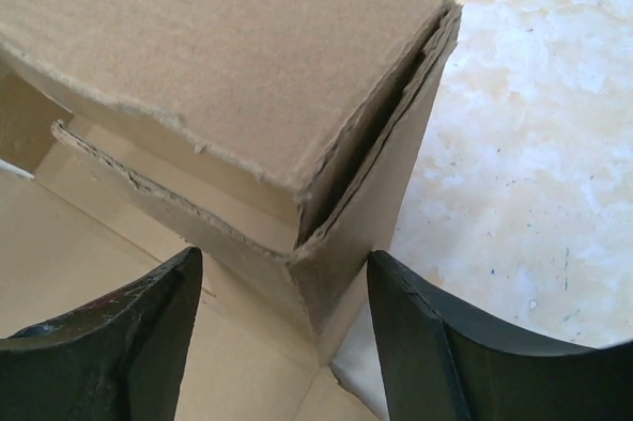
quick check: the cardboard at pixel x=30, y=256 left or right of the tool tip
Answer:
left
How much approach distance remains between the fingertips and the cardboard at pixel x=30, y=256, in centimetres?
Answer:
7.9
